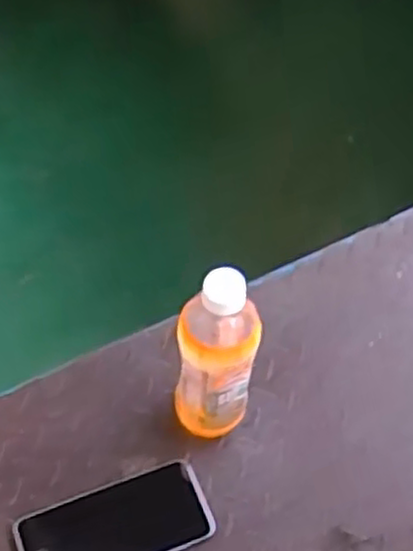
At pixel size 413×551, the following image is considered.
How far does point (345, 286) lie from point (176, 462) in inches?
10.71

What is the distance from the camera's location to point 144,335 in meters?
0.76

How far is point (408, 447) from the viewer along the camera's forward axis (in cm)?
70.7

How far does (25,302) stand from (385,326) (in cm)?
119.3

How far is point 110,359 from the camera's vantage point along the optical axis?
2.445 feet

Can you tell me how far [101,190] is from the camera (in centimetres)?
198.8

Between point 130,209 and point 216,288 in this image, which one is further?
point 130,209

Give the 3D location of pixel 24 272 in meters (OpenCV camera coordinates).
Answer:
(-0.443, -0.005, 1.836)

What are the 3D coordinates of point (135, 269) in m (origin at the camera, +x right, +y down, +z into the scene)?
(-0.182, -0.013, 1.933)

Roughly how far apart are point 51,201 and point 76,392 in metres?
1.24

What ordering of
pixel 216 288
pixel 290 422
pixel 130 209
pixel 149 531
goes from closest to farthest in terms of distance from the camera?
pixel 216 288
pixel 149 531
pixel 290 422
pixel 130 209

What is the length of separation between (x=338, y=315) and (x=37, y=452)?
340 mm

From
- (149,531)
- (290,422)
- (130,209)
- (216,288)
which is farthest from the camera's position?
(130,209)

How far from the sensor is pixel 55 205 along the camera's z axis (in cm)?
190.2

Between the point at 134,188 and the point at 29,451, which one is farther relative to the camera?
the point at 134,188

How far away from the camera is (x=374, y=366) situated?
30.01 inches

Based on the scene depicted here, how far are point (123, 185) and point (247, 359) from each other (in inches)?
59.31

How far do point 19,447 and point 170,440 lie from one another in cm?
14.1

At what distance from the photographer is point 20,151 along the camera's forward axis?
1.92m

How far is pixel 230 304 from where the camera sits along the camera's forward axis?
54.4 cm

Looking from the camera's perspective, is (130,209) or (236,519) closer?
(236,519)

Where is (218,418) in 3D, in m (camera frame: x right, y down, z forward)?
(0.011, 0.130, 0.670)

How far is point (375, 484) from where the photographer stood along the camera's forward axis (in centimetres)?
68.3
